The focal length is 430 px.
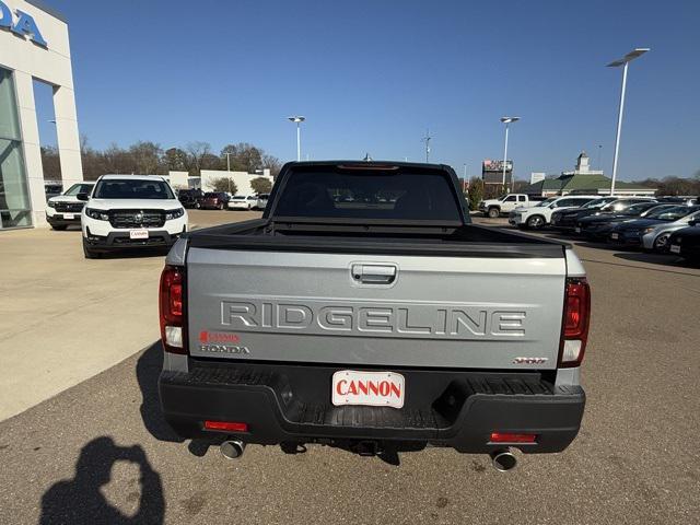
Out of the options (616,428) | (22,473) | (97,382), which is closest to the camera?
(22,473)

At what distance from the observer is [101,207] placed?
29.7ft

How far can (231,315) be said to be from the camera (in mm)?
2002

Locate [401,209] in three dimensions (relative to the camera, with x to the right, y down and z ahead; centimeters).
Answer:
(45, -46, 373)

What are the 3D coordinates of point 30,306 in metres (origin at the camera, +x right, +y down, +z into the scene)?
(-4.43, 0.61, 5.93)

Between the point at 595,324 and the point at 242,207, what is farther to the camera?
the point at 242,207

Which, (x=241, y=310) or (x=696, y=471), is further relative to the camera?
(x=696, y=471)

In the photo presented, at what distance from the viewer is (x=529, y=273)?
1933 millimetres

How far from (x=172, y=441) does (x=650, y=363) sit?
449cm

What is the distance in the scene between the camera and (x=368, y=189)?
3.71 metres

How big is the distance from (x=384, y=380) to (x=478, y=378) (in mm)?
453

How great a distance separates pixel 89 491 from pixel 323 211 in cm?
249

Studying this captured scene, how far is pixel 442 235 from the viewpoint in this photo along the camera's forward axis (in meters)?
3.69

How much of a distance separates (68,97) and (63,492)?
69.6ft

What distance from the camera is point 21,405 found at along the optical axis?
3338 millimetres

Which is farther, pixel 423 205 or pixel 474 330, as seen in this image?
pixel 423 205

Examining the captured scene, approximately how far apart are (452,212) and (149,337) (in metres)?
3.61

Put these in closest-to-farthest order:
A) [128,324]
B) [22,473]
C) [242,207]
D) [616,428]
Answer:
[22,473]
[616,428]
[128,324]
[242,207]

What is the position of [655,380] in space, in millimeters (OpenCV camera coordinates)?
(2820, 1085, 3949)

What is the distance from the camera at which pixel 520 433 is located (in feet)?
6.45

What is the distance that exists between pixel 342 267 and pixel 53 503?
6.69 ft

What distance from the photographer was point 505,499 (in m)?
2.39

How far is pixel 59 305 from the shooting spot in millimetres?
5992
